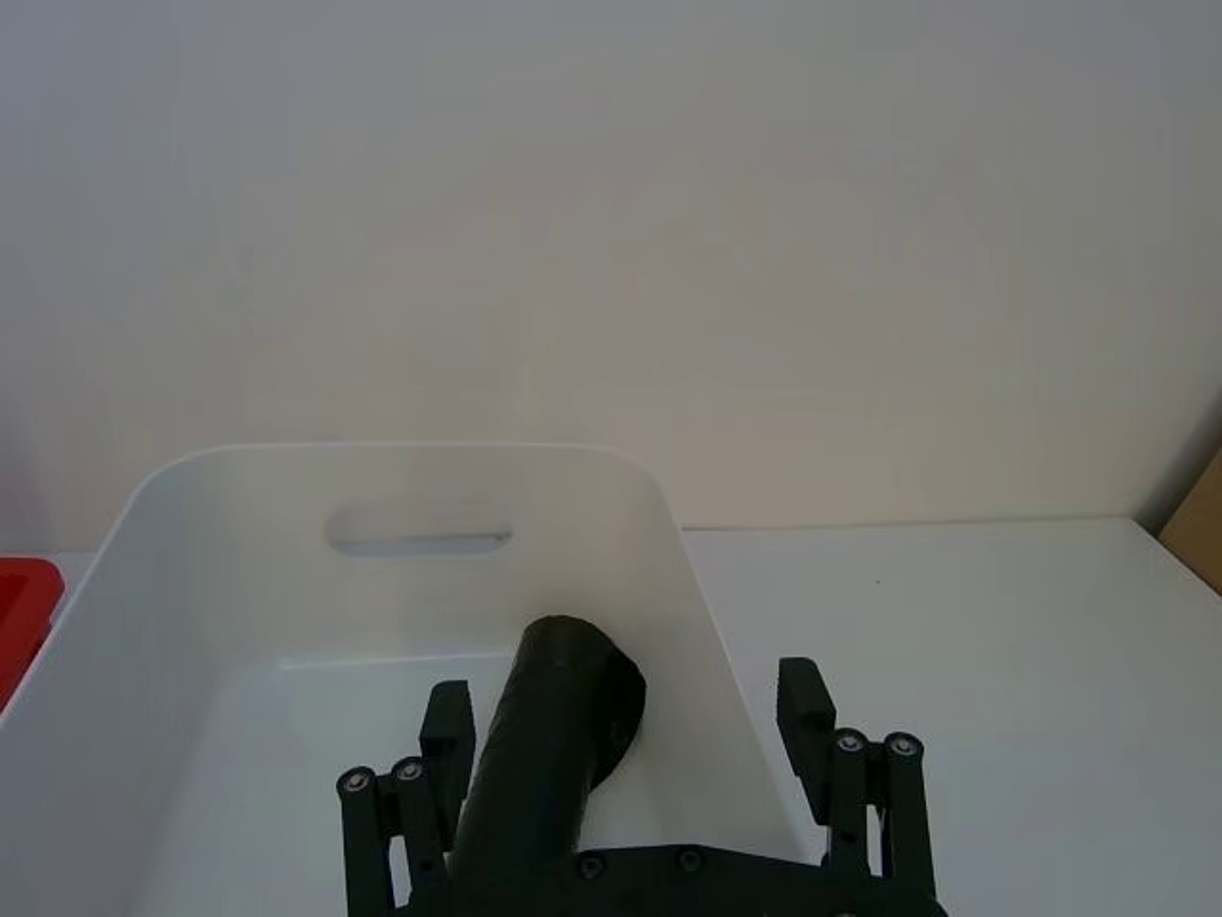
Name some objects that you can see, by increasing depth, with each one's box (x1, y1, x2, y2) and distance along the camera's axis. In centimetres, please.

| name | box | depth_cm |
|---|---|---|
| black cylinder | [449, 617, 645, 883] | 30.7 |
| white plastic bin | [0, 445, 796, 917] | 33.4 |
| brown cardboard box | [1159, 453, 1222, 592] | 48.8 |

